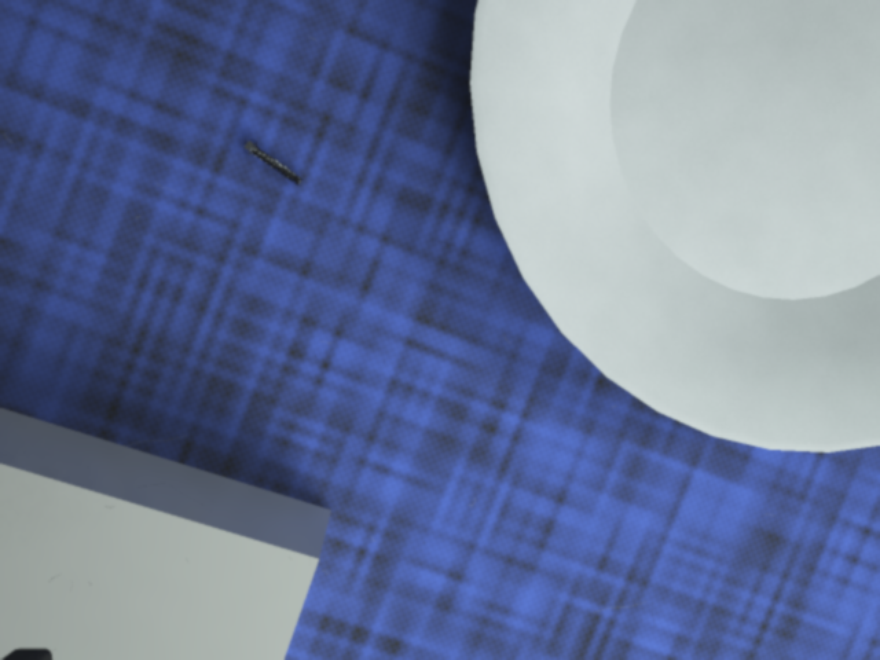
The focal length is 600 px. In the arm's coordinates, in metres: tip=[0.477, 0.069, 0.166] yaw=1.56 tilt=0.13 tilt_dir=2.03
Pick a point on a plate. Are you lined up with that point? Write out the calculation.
Plate: at (697, 201)
Where the gripper would land: (417, 433)
Gap right in the image ~ 0.097 m
Gap up in the image ~ 0.074 m
Image right, in the arm's axes = (cos(yaw), sin(yaw)) = (cos(1.56), sin(1.56)) = (0.011, 1.000)
Image up, in the arm's axes = (-sin(yaw), cos(yaw)) = (-1.000, 0.011)
Move = gap right * image right + gap up * image up = 0.097 * (0.011, 1.000) + 0.074 * (-1.000, 0.011) = (-0.073, 0.098) m
New position = tip + move = (0.477, 0.069) + (-0.073, 0.098) = (0.404, 0.167) m
Distance to move = sqrt((-0.073)**2 + 0.098**2) = 0.122 m
Lined up (within 0.02 m)? 0.122 >= 0.02, so no
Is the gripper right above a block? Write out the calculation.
Block: at (143, 553)
Where the gripper would land: (417, 433)
Gap right in the image ~ -0.075 m
Gap up in the image ~ -0.019 m
Image right, in the arm's axes = (cos(yaw), sin(yaw)) = (cos(1.56), sin(1.56)) = (0.011, 1.000)
Image up, in the arm's axes = (-sin(yaw), cos(yaw)) = (-1.000, 0.011)
Move = gap right * image right + gap up * image up = -0.075 * (0.011, 1.000) + (-0.019) * (-1.000, 0.011) = (0.018, -0.075) m
New position = tip + move = (0.477, 0.069) + (0.018, -0.075) = (0.495, -0.006) m
Distance to move = sqrt(0.018**2 + (-0.075)**2) = 0.077 m
Lined up (within 0.02 m)? 0.077 >= 0.02, so no
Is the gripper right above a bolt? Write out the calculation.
Bolt: at (272, 162)
Where the gripper would land: (417, 433)
Gap right in the image ~ -0.042 m
Gap up in the image ~ 0.090 m
Image right, in the arm's axes = (cos(yaw), sin(yaw)) = (cos(1.56), sin(1.56)) = (0.011, 1.000)
Image up, in the arm's axes = (-sin(yaw), cos(yaw)) = (-1.000, 0.011)
Move = gap right * image right + gap up * image up = -0.042 * (0.011, 1.000) + 0.090 * (-1.000, 0.011) = (-0.090, -0.041) m
New position = tip + move = (0.477, 0.069) + (-0.090, -0.041) = (0.387, 0.028) m
Distance to move = sqrt((-0.090)**2 + (-0.041)**2) = 0.099 m
Lined up (within 0.02 m)? 0.099 >= 0.02, so no
